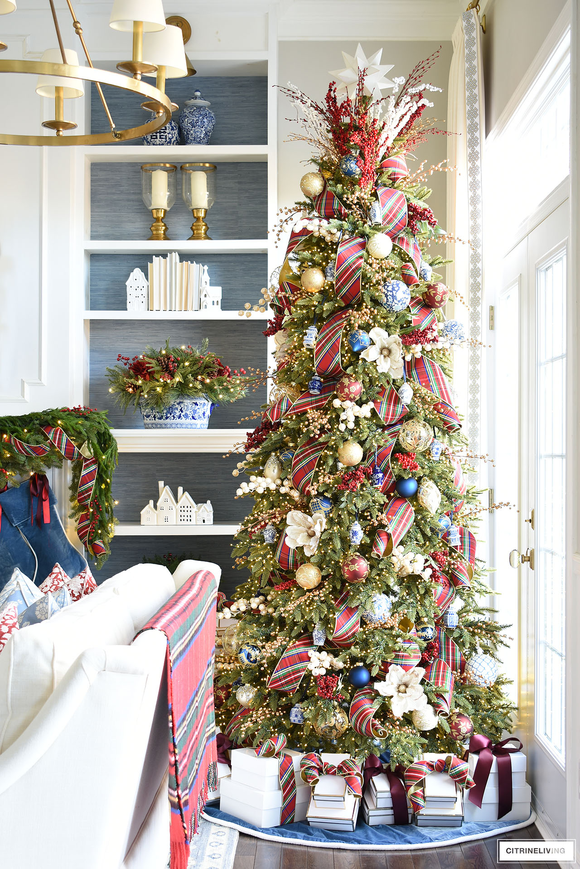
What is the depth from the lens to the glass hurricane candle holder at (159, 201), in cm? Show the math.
Opposite edges: (158, 163), (158, 239)
True span across the view ≈ 39.1 cm
Span in the image = 239 − 163 = 76 px
Focal length ≈ 700 px
Distance from the camera = focal length × true span / span in the image = 700 × 39.1 / 76 = 360.1 cm
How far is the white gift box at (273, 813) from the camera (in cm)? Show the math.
Opposite edges: (220, 799), (307, 809)
True span across the view ≈ 29.2 cm
Span in the image = √((307 − 220)² + (809 − 799)²) = 88 px
Distance from the camera = focal length × true span / span in the image = 700 × 29.2 / 88 = 232.3 cm
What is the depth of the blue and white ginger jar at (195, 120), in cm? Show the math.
Opposite edges: (197, 90), (197, 144)
True span across the view ≈ 27.6 cm
Span in the image = 144 − 90 = 54 px
Distance from the camera = focal length × true span / span in the image = 700 × 27.6 / 54 = 357.8 cm
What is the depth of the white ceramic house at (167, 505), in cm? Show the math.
Opposite edges: (162, 481), (162, 524)
True span across the view ≈ 20.9 cm
Span in the image = 524 − 481 = 43 px
Distance from the camera = focal length × true span / span in the image = 700 × 20.9 / 43 = 340.2 cm
